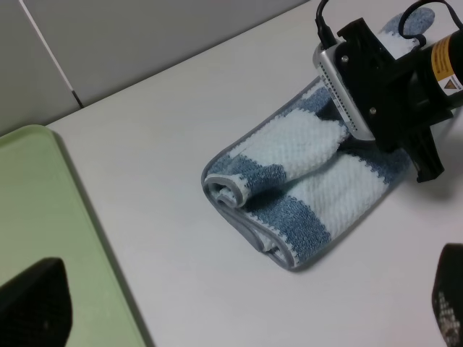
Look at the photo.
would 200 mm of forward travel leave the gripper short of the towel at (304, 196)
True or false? True
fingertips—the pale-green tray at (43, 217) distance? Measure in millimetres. ~435 mm
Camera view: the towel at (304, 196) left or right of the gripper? Right
